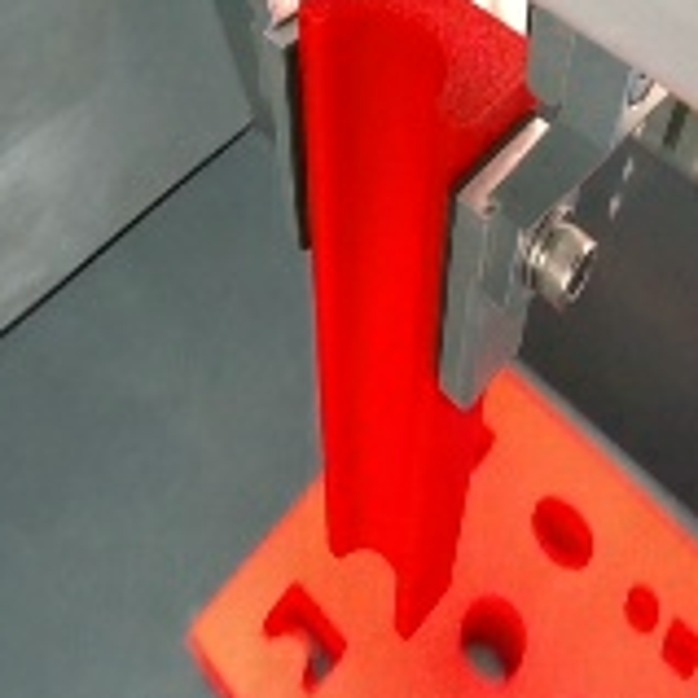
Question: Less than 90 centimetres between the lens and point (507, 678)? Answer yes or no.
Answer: Yes

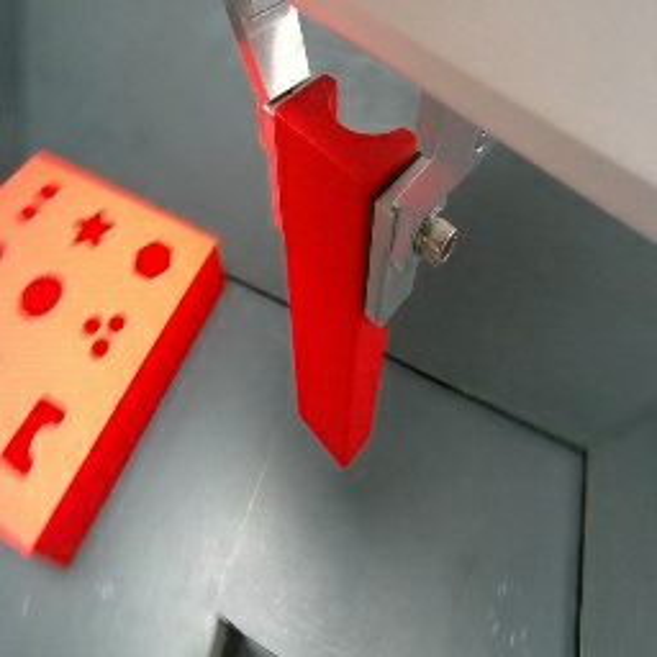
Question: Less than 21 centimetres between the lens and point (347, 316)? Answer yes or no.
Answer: Yes

